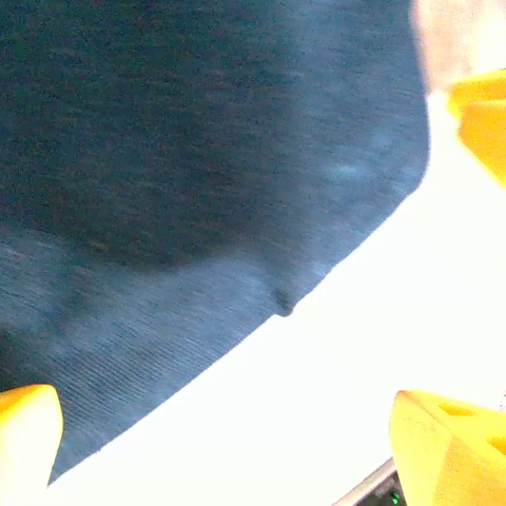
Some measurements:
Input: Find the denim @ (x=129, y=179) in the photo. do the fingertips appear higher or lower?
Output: Lower
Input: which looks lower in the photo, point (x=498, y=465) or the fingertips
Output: Point (x=498, y=465)
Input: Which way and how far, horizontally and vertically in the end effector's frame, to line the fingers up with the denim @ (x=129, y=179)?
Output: 2.7cm to the left, 4.0cm up
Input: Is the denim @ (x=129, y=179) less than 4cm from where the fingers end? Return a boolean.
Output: False
